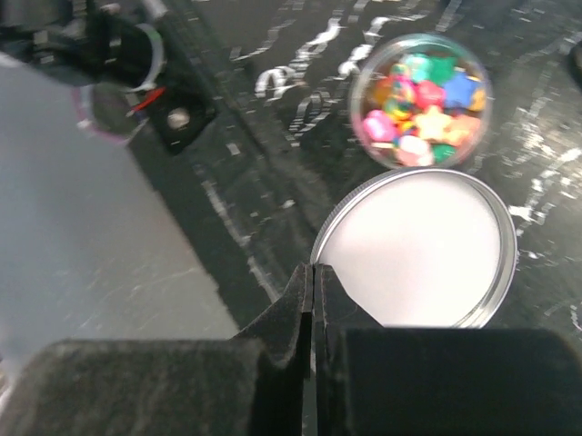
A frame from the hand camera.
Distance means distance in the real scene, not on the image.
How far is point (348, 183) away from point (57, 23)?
24.1 cm
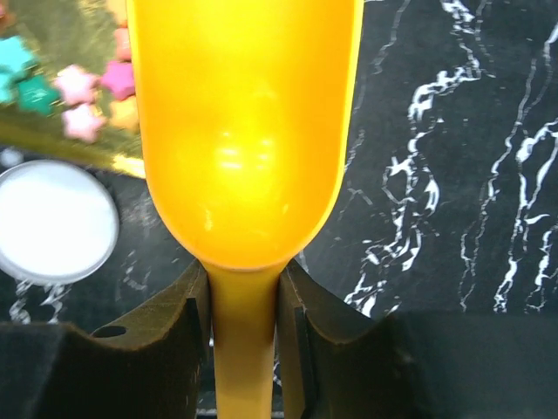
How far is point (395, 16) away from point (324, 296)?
24.8 cm
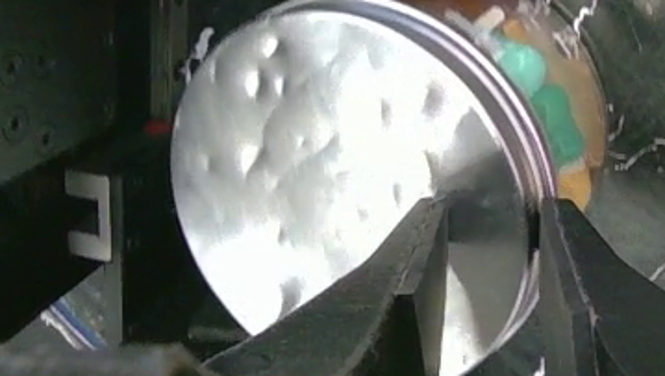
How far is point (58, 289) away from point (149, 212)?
2.4 cm
